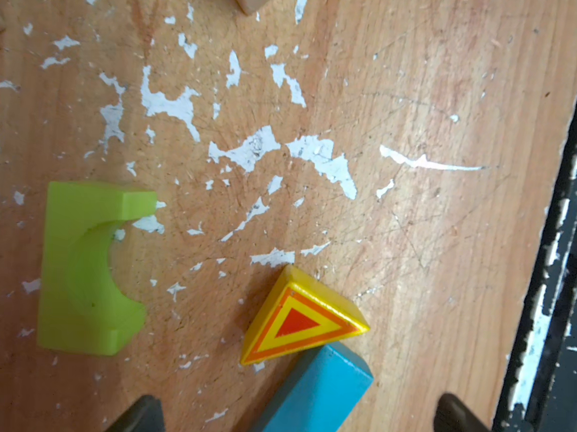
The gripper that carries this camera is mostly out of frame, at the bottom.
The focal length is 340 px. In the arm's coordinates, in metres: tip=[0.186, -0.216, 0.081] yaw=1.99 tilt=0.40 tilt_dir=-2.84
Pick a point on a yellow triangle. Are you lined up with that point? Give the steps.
Yellow triangle: at (302, 320)
Where the gripper would land: (291, 349)
Gap right in the image ≈ 0.004 m
Gap up in the image ≈ 0.011 m
Image right, in the arm's axes = (cos(yaw), sin(yaw)) = (cos(1.99), sin(1.99)) = (-0.407, 0.913)
Image up, in the arm's axes = (-sin(yaw), cos(yaw)) = (-0.913, -0.407)
Move = gap right × image right + gap up × image up = 0.004 × (-0.407, 0.913) + 0.011 × (-0.913, -0.407) = (-0.012, -0.001) m
Target = tip + move = (0.186, -0.216) + (-0.012, -0.001) = (0.174, -0.217) m
Distance to move = √((-0.012)² + (-0.001)²) = 0.012 m
Lined up (within 0.02 m)? 0.012 < 0.02, so yes
